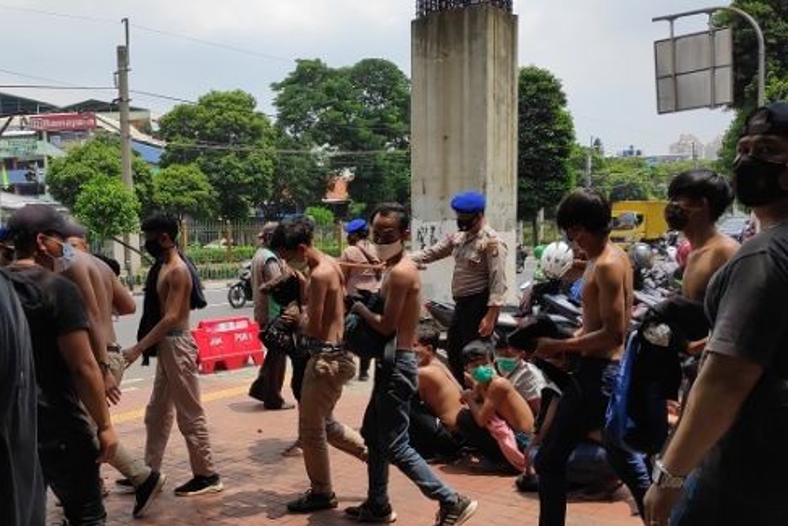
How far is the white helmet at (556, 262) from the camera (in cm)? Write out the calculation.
Edge pixels: (556, 241), (556, 279)
Real span ≈ 29.9 cm
Apparent span = 279 - 241 = 38 px
Focal length ≈ 880 px
Depth = focal length * real span / apparent span = 880 * 29.9 / 38 = 692.4 cm
